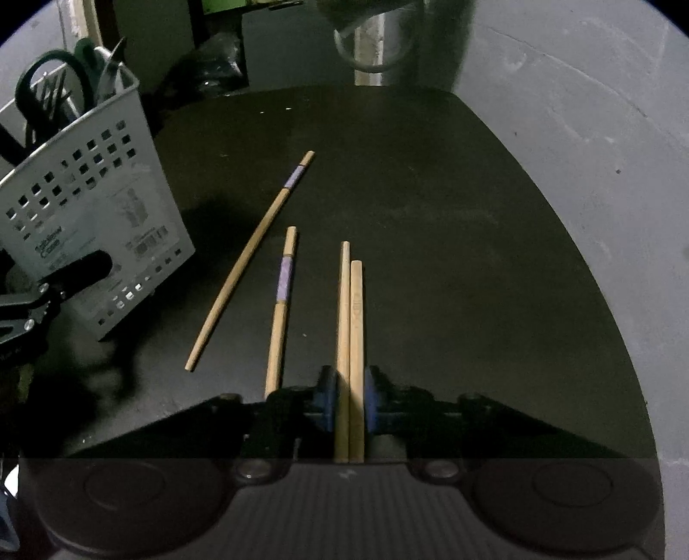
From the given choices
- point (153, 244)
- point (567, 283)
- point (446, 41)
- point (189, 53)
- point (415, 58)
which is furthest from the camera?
point (189, 53)

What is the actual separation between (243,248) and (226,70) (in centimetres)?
158.4

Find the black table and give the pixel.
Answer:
(431, 216)

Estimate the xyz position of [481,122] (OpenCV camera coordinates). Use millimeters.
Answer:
(188, -254, 378)

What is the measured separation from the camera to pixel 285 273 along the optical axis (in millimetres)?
211

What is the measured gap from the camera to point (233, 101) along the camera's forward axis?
426 mm

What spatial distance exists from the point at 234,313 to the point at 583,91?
0.343 metres

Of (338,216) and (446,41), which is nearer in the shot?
(338,216)

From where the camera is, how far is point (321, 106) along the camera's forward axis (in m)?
0.391

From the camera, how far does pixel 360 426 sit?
14.5 cm

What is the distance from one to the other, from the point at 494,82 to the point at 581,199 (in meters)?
0.222

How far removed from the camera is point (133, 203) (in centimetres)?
15.7

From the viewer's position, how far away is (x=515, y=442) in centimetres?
6.0

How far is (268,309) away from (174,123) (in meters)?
0.414

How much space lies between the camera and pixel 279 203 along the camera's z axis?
0.255 meters

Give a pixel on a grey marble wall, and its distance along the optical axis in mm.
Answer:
(581,172), 216 mm

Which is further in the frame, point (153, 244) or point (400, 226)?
point (400, 226)

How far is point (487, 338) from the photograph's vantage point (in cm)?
18.9

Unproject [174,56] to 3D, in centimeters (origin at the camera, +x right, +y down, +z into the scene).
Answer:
(-98.7, -137.4, 119.6)

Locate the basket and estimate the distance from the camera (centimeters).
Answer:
(86, 207), 12.9 centimeters
